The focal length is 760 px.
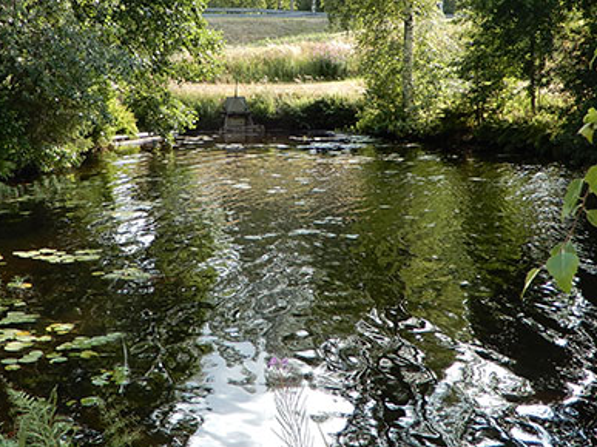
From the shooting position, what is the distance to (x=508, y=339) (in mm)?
7587

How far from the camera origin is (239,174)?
1766cm

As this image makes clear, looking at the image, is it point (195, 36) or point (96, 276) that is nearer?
point (96, 276)

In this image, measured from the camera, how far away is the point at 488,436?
5.75 m

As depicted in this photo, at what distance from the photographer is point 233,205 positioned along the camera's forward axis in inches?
555

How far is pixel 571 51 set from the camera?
63.7ft

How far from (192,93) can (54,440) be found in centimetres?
2483

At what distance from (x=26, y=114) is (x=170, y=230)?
620 centimetres

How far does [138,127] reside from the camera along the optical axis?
77.8 ft

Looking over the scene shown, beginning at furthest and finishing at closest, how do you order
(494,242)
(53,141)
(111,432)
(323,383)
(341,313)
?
(53,141)
(494,242)
(341,313)
(323,383)
(111,432)

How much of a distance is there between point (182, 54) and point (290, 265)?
12.0 meters

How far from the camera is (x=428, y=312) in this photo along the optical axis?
8345 mm

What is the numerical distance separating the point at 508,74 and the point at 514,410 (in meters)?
16.5

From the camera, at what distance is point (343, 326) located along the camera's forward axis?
7.96m

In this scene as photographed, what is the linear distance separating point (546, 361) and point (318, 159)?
13493mm

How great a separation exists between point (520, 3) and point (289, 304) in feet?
43.5

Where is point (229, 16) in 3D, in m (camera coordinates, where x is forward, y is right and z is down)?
(48.32, -4.50, -13.39)

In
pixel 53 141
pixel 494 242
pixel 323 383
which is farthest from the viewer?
pixel 53 141

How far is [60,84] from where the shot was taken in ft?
48.8

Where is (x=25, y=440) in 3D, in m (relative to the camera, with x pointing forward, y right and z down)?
(4.75, -1.71, 1.35)

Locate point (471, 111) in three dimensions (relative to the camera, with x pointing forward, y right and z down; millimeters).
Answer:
(22436, 5004, -3283)

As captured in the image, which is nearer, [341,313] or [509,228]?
[341,313]

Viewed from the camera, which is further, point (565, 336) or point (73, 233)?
point (73, 233)
